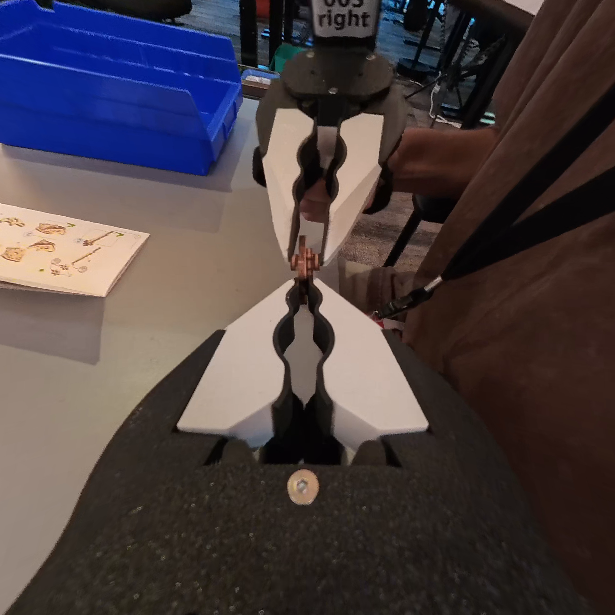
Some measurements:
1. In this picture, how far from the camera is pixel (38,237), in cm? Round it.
roughly 27 cm
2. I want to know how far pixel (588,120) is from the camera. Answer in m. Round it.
roughly 0.12 m
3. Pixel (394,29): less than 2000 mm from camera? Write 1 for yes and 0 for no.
0
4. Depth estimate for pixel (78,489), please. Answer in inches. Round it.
roughly 7 in
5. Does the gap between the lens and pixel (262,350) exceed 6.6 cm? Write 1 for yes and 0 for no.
1
